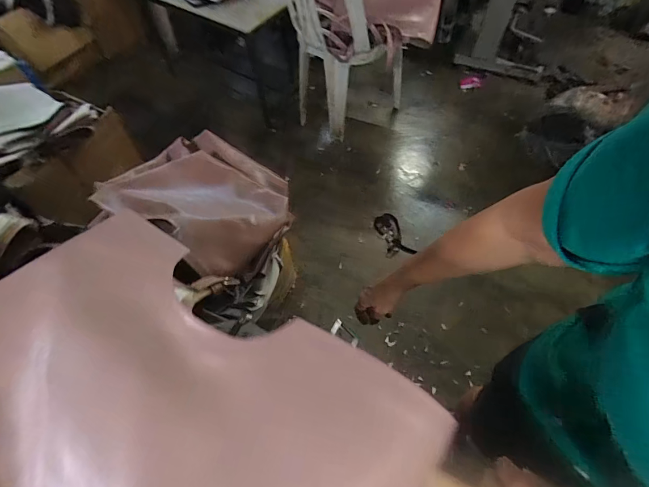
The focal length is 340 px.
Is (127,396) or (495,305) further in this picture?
(495,305)

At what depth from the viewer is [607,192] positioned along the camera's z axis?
0.225 meters

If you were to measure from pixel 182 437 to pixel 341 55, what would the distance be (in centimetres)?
141.4

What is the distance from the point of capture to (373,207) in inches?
55.36

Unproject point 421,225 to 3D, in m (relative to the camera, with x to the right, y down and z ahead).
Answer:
(0.391, -0.072, 1.372)

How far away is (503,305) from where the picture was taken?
116.9 centimetres

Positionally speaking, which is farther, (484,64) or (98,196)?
(484,64)

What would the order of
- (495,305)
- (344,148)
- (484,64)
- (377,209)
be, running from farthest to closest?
(484,64), (344,148), (377,209), (495,305)

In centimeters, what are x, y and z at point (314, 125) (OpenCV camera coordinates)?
(-5.2, -57.9, 168.1)

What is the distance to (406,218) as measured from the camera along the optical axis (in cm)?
138.7

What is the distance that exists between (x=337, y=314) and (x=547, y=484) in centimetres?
98.9

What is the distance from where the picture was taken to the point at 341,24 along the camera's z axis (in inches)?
47.48

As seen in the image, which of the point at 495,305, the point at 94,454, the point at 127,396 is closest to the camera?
the point at 94,454

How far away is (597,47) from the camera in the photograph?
2003 millimetres

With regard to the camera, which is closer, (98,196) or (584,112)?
(98,196)

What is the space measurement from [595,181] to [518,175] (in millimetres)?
1334

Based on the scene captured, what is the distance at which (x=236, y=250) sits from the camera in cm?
72.8

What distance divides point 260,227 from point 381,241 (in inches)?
26.66

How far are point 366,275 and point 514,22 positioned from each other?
6.456 feet

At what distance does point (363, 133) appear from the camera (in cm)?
174.0

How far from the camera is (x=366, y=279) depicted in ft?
4.198

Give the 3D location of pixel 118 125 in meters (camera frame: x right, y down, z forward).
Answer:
(-0.818, -0.470, 1.358)

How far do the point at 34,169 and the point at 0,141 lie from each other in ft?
0.947
